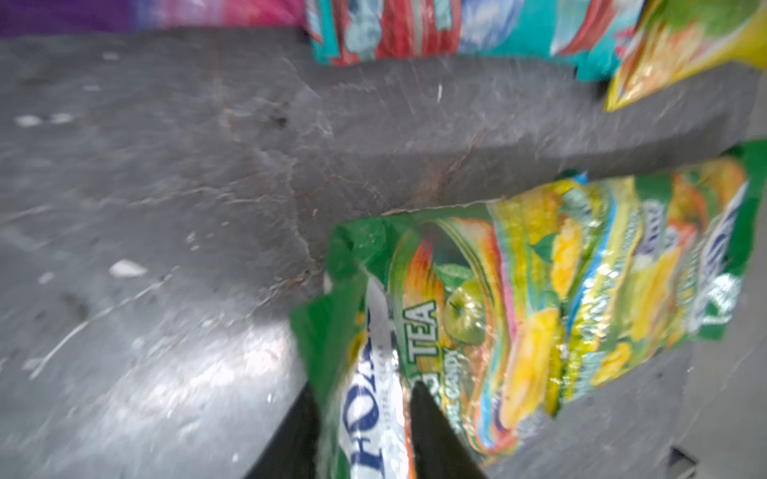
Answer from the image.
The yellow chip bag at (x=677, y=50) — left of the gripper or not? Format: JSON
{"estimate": false}
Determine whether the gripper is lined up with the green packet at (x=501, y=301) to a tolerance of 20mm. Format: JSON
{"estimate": false}
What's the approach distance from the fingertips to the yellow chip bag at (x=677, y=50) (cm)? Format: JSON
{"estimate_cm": 8.1}
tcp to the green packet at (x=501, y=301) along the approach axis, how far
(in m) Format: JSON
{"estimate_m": 0.013}
